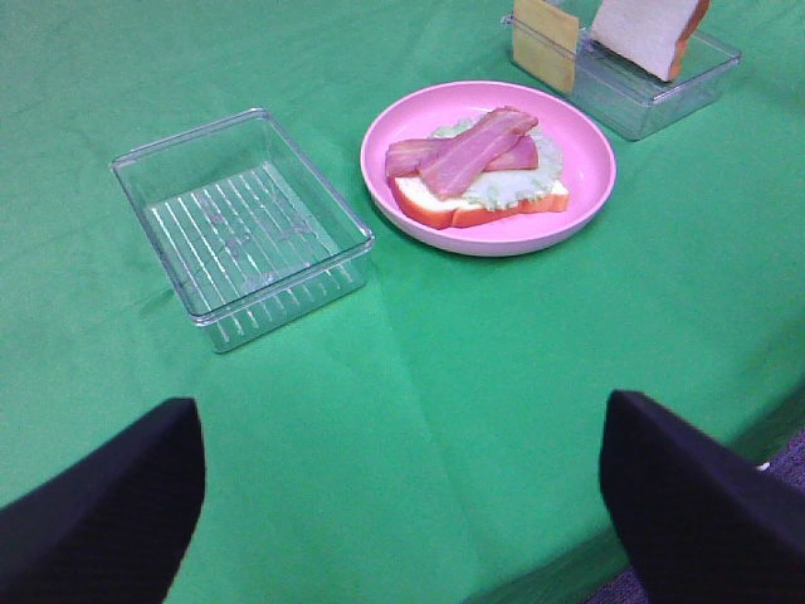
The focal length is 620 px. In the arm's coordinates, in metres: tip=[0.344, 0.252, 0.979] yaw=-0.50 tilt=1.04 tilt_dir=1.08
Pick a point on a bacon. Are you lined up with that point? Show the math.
Bacon: pixel (462, 157)
Spot straight below the gripper: below the picture
Gap right in the picture ≈ 0.054 m
Gap up in the picture ≈ 0.346 m
Picture right, in the arm's axes = (cos(yaw), sin(yaw)) = (cos(-0.50), sin(-0.50)) = (0.878, -0.479)
Picture up, in the arm's axes = (-sin(yaw), cos(yaw)) = (0.479, 0.878)
Move = gap right × picture right + gap up × picture up = 0.054 × (0.878, -0.479) + 0.346 × (0.479, 0.878) = (0.213, 0.278) m
Goal = tip + move = (0.344, 0.252) + (0.213, 0.278) = (0.557, 0.530) m
Length of the move = √(0.213² + 0.278²) = 0.350 m
Lined up (within 0.02 m)? 0.350 ≥ 0.02, so no
